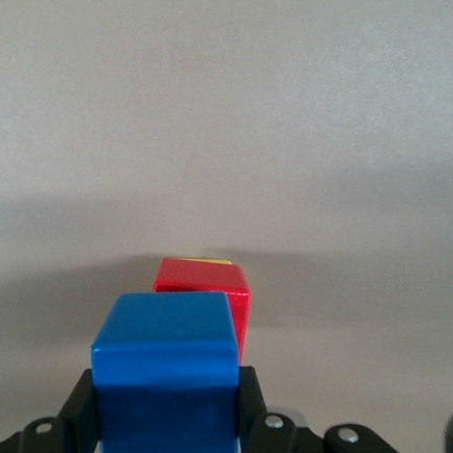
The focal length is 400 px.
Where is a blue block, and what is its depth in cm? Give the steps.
Position in the image: (164, 349)
Edge pixels: (93, 379), (237, 379)
Size in pixels = 237 - 93 = 144 px
Physical size ≈ 4.8 cm
Distance = focal length × physical size / size in pixels = 400 × 4.8 / 144 = 13.3 cm
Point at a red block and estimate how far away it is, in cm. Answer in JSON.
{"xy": [179, 275], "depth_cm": 21.5}
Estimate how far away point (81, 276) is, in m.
0.299
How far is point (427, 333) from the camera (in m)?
0.309
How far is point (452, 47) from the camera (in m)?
0.266
